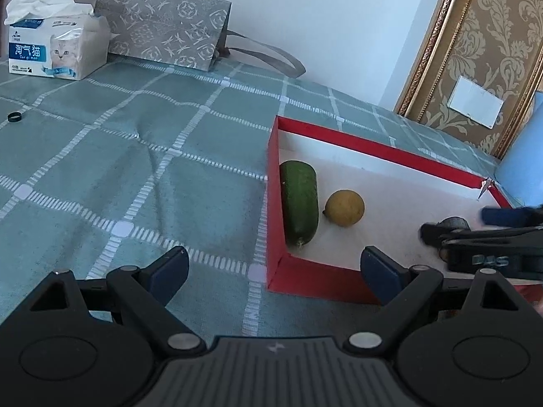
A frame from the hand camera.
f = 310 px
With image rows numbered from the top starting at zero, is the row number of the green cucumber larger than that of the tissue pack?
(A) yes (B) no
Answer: A
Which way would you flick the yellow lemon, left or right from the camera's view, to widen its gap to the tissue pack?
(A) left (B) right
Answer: B
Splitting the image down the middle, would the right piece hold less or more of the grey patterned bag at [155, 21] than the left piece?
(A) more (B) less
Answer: B
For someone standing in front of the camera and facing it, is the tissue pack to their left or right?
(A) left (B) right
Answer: B
